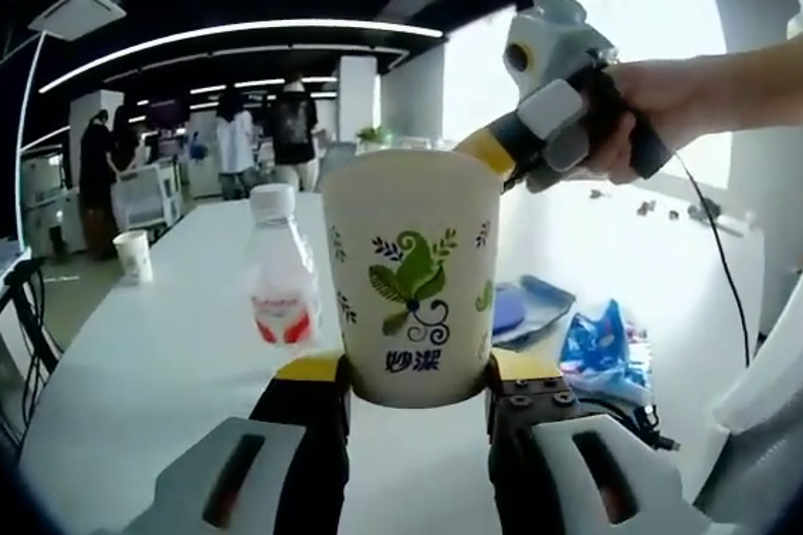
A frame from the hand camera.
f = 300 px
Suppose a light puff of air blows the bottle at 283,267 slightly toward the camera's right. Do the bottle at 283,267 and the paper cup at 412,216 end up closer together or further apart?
closer together
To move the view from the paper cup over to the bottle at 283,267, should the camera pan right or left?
left
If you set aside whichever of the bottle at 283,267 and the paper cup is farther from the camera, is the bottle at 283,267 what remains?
no
